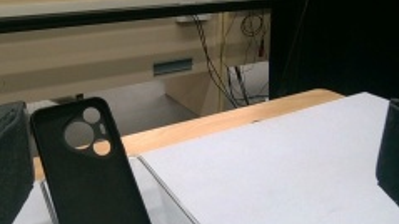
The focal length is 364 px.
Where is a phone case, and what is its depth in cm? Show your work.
Position in the image: (97, 193)
Opposite edges: (52, 203), (132, 174)
Size in the image = √((132 − 52)² + (203 − 174)²) = 85 px
True size ≈ 7.8 cm
Depth = focal length × true size / size in the image = 364 × 7.8 / 85 = 33.4 cm
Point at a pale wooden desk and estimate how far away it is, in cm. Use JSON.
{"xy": [87, 50], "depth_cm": 150.2}
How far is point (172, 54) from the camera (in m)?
1.69
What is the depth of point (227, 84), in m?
1.90
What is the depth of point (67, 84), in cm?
151.7
